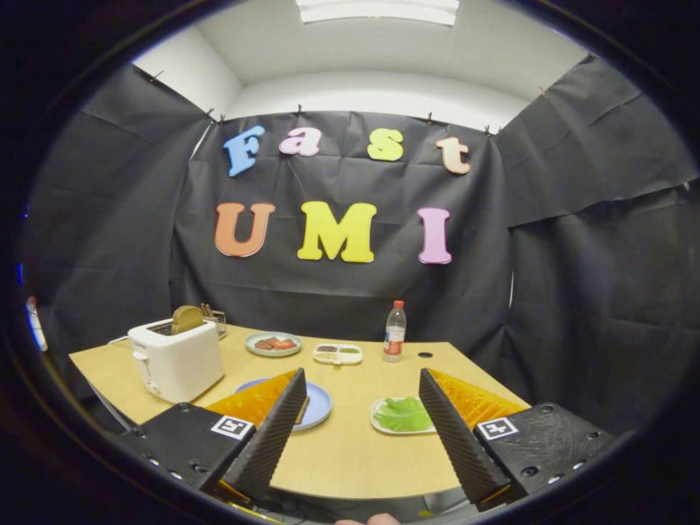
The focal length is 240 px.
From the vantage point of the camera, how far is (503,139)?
932mm

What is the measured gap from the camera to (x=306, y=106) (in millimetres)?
1117

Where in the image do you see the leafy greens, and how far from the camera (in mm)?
(402,413), 367 mm

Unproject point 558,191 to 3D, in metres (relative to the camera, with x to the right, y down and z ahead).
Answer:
(0.840, -0.349, 0.621)

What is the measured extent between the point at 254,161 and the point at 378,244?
2.824 feet

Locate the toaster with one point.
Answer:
[177,360]

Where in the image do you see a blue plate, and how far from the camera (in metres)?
(316, 405), 0.393 metres

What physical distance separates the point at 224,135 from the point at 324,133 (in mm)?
653

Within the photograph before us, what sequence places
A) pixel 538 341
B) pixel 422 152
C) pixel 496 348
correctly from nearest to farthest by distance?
pixel 538 341, pixel 496 348, pixel 422 152

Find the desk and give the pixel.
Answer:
(352,459)

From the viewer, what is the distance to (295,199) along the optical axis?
110.3 centimetres

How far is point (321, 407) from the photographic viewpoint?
1.264 feet

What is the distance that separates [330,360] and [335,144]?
1157mm

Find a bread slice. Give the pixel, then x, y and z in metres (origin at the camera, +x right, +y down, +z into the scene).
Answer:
(187, 318), at (-0.343, 0.128, 0.386)

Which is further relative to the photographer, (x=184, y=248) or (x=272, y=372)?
(x=184, y=248)

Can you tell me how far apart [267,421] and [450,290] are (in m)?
1.125

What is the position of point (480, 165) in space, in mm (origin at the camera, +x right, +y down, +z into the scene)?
(688, -609, 1018)

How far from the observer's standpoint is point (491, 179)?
3.326ft

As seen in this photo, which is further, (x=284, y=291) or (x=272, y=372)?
(x=284, y=291)

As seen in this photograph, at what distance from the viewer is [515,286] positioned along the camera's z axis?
92.8cm

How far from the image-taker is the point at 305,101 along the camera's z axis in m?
1.120

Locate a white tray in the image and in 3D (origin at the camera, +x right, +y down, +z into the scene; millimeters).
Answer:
[376, 425], at (39, 346, 330)

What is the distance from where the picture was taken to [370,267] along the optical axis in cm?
108.1
